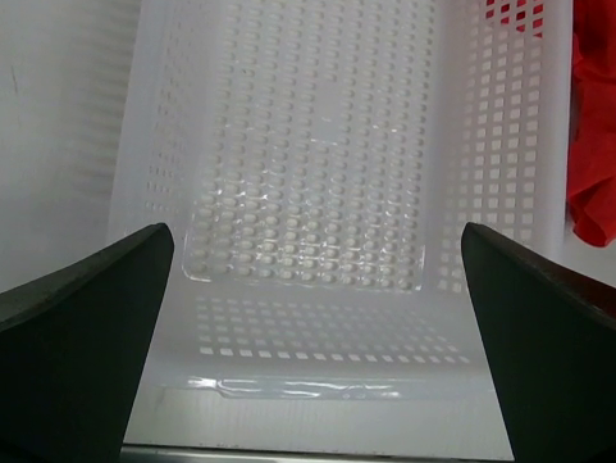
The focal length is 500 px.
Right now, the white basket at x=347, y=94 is 10.0 inches from the gripper tips.
